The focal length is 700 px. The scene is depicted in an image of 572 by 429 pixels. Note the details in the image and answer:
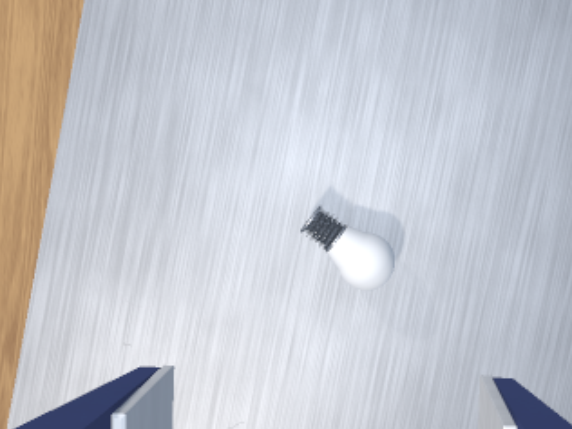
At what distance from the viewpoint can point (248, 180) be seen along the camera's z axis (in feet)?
1.194

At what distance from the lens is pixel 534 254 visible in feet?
1.161

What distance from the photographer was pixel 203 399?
38.0 cm

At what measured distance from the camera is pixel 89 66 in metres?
0.365

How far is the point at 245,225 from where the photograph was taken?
367 millimetres

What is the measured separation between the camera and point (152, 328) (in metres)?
0.378

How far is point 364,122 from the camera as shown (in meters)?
0.355

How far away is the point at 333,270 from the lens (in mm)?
365
